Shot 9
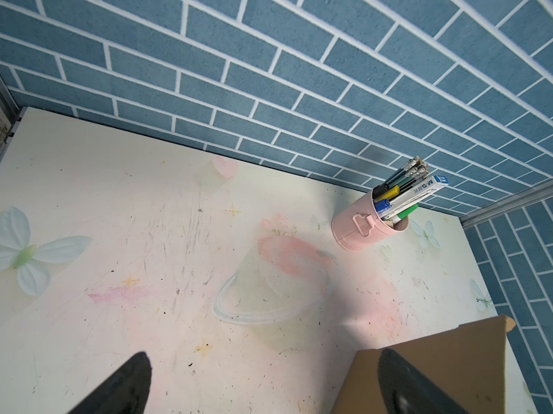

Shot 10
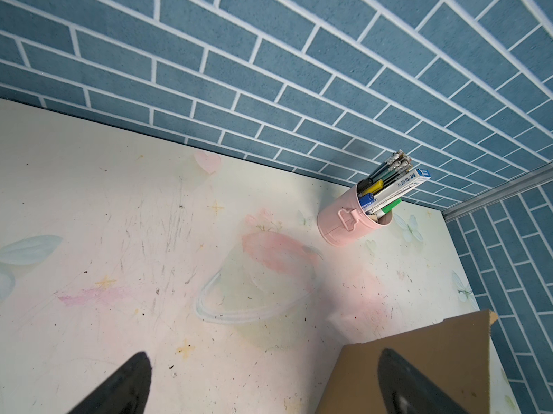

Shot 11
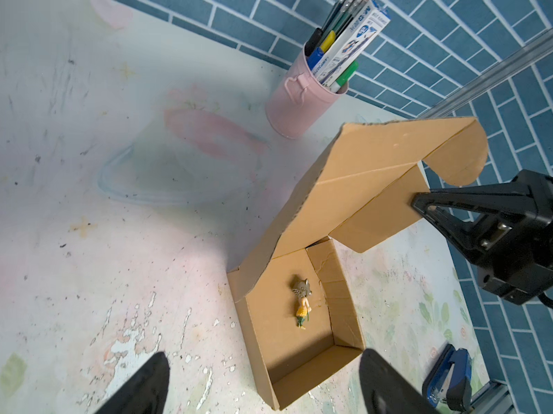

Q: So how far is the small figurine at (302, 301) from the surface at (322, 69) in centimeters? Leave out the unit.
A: 33.6
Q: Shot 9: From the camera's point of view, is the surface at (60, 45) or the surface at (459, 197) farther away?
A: surface at (459, 197)
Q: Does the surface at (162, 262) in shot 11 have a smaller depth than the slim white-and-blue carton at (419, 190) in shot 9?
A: yes
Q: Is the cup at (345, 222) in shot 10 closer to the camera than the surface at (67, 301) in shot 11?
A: no
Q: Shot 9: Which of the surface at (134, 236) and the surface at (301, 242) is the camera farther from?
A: surface at (301, 242)
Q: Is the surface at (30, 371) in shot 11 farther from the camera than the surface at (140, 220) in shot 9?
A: no
